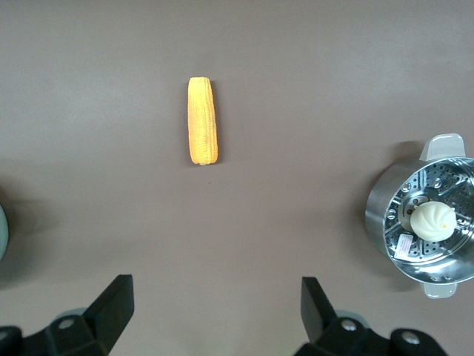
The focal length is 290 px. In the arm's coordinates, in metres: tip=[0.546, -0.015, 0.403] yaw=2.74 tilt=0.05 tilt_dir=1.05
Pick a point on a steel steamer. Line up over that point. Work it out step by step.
Steel steamer: pixel (381, 215)
Spot straight below the gripper: (232, 175)
Offset right in the picture ≈ 0.271 m
Offset up in the picture ≈ -0.067 m
Picture right, in the arm's axes = (cos(yaw), sin(yaw)) = (cos(2.74), sin(2.74)) = (-0.920, 0.391)
Picture up, in the arm's axes = (-sin(yaw), cos(yaw)) = (-0.391, -0.920)
Move = offset right × picture right + offset up × picture up = 0.271 × (-0.920, 0.391) + (-0.067) × (-0.391, -0.920) = (-0.223, 0.168) m
Goal = tip + move = (0.546, -0.015) + (-0.223, 0.168) = (0.323, 0.153) m
Distance to move = √((-0.223)² + 0.168²) = 0.279 m
Lined up already (within 0.02 m)? 0.279 ≥ 0.02, so no
